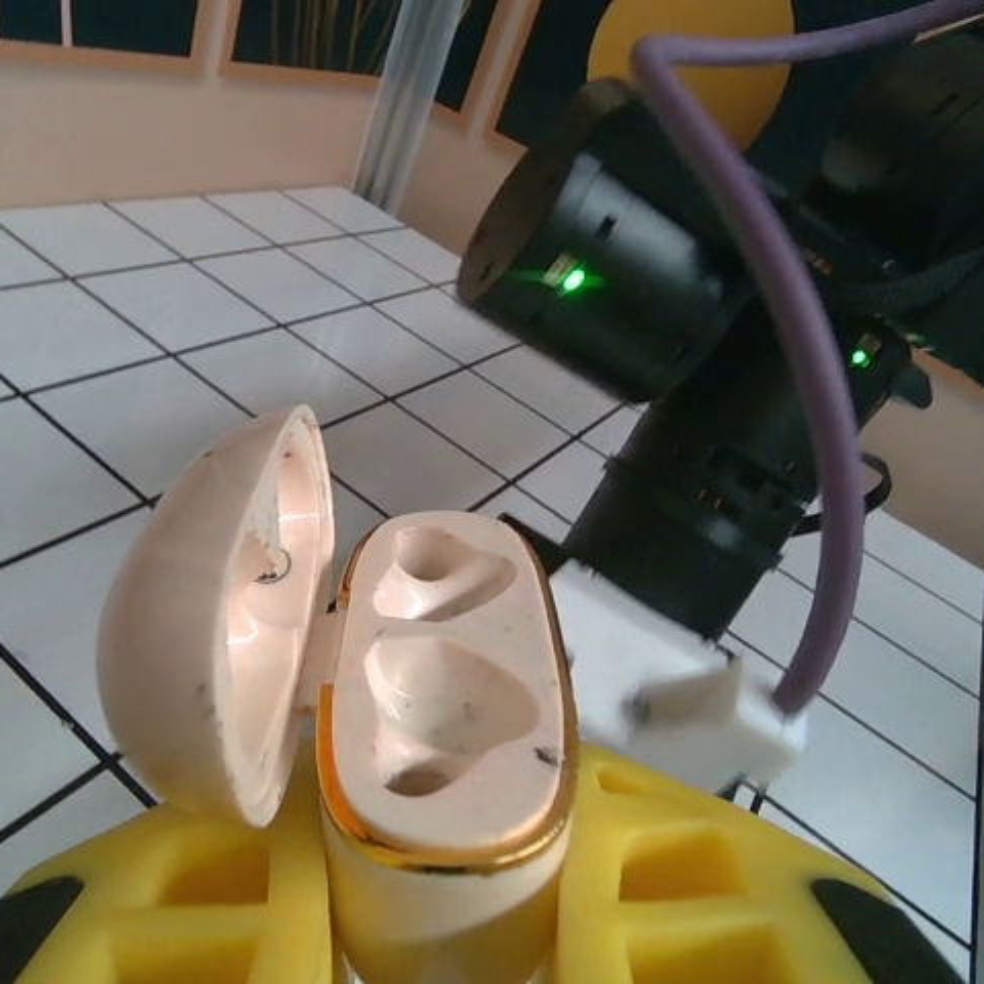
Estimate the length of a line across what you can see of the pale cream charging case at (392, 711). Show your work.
Real span ≈ 4.5 cm
Edges: (160, 503), (561, 863)
Span in the image = √((561 - 160)² + (863 - 503)²) = 539 px
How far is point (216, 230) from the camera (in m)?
0.664
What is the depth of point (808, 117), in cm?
66.4
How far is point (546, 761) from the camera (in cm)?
6.7
